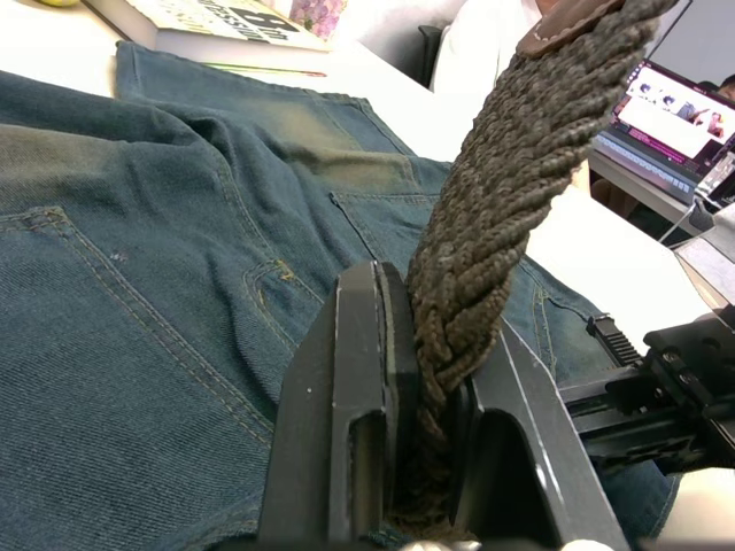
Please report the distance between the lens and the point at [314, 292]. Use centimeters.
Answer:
26 cm
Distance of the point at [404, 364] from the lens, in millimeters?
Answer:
62 mm
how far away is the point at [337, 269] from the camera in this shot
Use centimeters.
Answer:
28 cm
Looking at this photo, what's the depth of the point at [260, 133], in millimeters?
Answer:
353 mm
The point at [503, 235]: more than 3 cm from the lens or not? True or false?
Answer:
true
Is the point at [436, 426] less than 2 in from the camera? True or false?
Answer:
false
